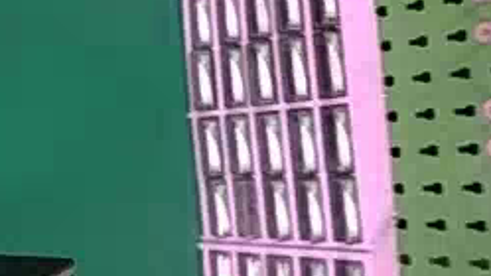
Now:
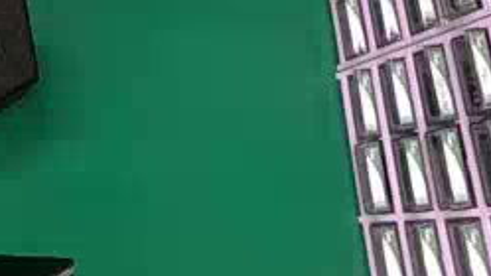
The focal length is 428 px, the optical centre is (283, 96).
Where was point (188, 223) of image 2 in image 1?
[38, 100]
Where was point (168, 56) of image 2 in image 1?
out of view
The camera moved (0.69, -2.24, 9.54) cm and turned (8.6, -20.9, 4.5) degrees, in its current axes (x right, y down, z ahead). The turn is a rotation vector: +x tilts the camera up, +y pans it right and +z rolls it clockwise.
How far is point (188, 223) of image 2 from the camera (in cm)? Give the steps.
Match in image 1: (38, 100)
Lens distortion: small
Without the rotation = (38, 100) rotated by (-8.6, 20.9, -4.5) degrees = (217, 172)
Disparity in y = 172 - 223 = -51 px
Pixels from centre = 172 - 96 = 76 px
Depth = (focal length · move down - pixels from centre · move ahead) / disparity = (428 · (-2.24) - 76 · 9.54) / (-51) = (-958.72 - 725.04) / (-51) = -1683.76 / (-51) = 33.0 cm
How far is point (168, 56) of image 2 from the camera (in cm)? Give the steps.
Match in image 1: out of view, so can't triangulate
Estimated depth ≈ 35.2 cm
